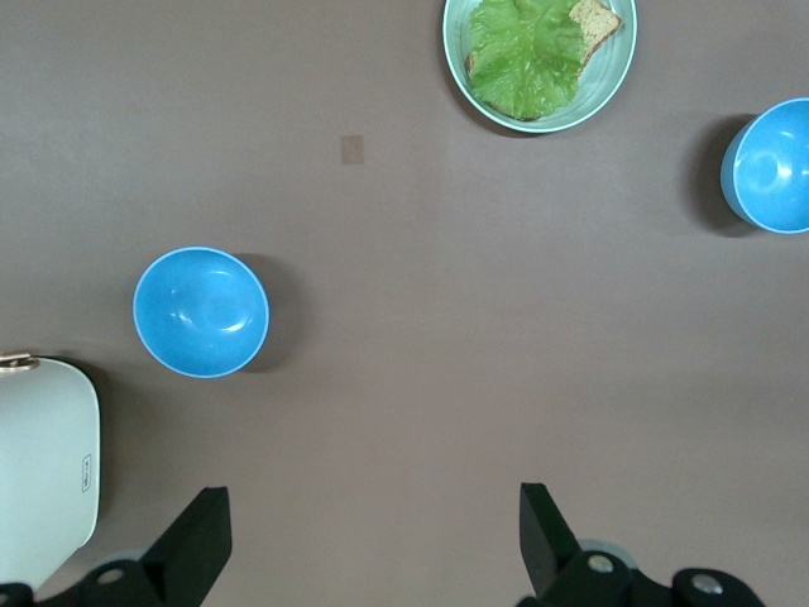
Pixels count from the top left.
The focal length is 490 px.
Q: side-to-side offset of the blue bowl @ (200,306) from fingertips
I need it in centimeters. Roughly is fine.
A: left: 22 centimeters
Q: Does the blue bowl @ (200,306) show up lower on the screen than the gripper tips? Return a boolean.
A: false
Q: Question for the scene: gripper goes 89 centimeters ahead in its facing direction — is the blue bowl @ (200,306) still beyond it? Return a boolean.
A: false
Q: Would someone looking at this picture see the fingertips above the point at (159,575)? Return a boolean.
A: true
